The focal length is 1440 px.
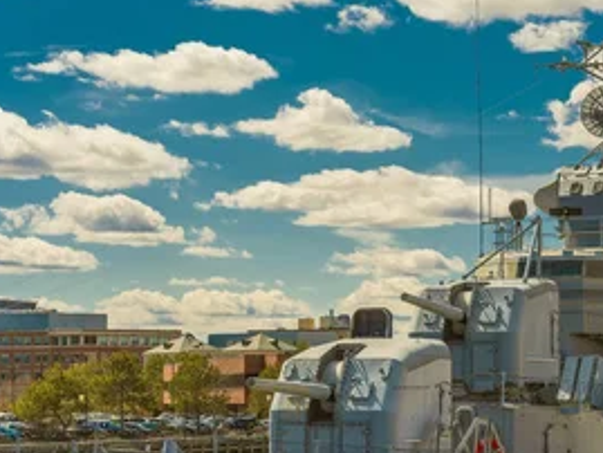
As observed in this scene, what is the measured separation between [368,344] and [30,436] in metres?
51.8

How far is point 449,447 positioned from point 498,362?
1.85 meters

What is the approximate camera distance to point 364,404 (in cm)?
1611

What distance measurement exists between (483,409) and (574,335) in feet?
12.3

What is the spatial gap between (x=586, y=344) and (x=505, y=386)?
314 cm

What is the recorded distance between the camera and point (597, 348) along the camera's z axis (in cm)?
2070

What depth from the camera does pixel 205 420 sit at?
75.6 meters

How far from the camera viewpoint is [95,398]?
73194 millimetres

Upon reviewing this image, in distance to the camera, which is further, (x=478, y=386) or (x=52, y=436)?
(x=52, y=436)

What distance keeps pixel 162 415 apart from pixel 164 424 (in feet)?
23.9

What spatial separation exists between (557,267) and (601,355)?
58.2 inches

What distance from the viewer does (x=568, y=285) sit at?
2022cm

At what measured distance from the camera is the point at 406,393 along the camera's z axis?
52.5ft

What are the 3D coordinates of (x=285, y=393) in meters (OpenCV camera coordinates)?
(-0.18, 1.89, 16.35)

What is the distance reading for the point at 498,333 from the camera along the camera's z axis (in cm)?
1792

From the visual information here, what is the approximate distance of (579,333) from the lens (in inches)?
797

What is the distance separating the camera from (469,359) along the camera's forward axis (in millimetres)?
18124

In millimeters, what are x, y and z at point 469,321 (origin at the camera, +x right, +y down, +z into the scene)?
(2143, 1215, 18295)

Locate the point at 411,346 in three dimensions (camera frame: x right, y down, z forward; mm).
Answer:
(1251, 1365, 16358)

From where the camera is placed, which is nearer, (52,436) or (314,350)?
(314,350)
